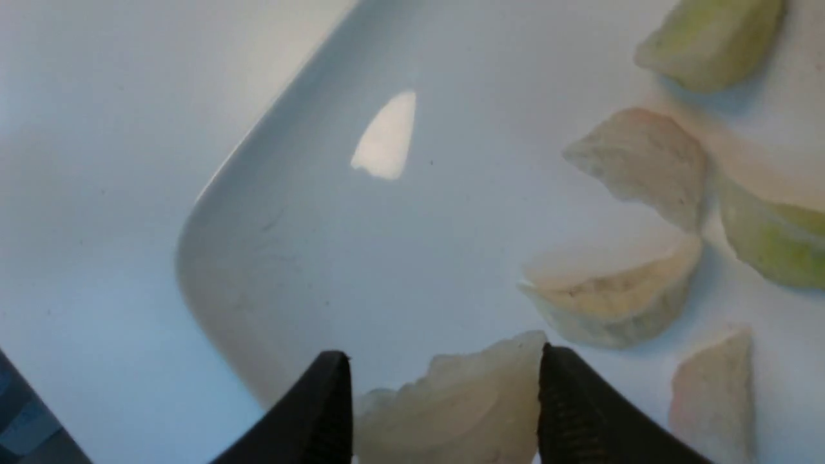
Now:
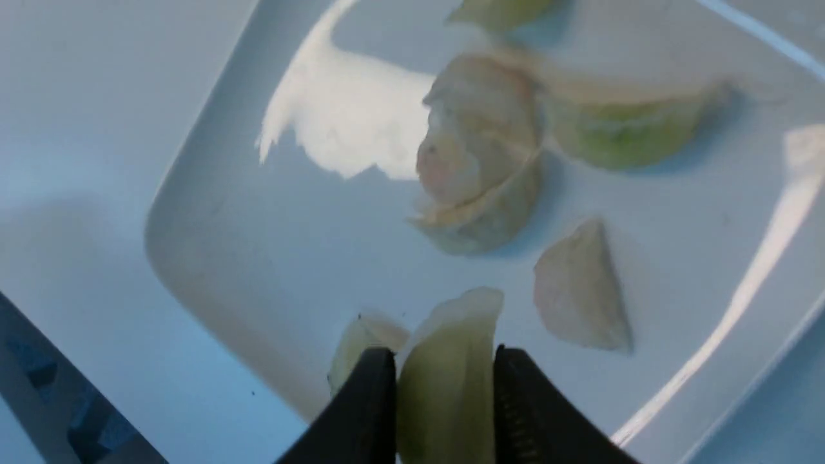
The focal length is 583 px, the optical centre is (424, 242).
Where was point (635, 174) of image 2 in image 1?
[804, 292]
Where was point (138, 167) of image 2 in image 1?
[171, 147]
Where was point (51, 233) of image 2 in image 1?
[35, 202]
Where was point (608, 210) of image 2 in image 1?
[764, 324]
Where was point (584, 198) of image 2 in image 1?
[739, 305]
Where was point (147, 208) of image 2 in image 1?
[174, 199]
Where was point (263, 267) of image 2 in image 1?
[321, 302]
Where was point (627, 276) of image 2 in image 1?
[773, 402]
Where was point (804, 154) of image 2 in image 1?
out of view
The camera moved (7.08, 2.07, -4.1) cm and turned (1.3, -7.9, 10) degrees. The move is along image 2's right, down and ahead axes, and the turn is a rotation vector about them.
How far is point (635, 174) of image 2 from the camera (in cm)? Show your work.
Same point in image 1: (804, 292)
Lens distortion: small
With the camera's turn undone = (804, 292) rotated by (-1.3, 7.9, -10) degrees = (935, 230)
Parallax in x = 935 - 635 = 300 px
Pixels from centre = 935 - 424 = 511 px
Depth = (focal length × move right - pixels from centre × move ahead) / parallax = (583 × 7.08 - 511 × (-4.1)) / 300 = (4127.64 - (-2095.1)) / 300 = 6222.74 / 300 = 20.7 cm
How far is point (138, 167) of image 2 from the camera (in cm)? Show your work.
Same point in image 1: (171, 147)
Lens distortion: small
With the camera's turn undone = (171, 147) rotated by (-1.3, 7.9, -10) degrees = (251, 201)
Parallax in x = 251 - 138 = 113 px
Pixels from centre = 251 - 424 = -173 px
Depth = (focal length × move right - pixels from centre × move ahead) / parallax = (583 × 7.08 - (-173) × (-4.1)) / 113 = (4127.64 - 709.3) / 113 = 3418.34 / 113 = 30.3 cm
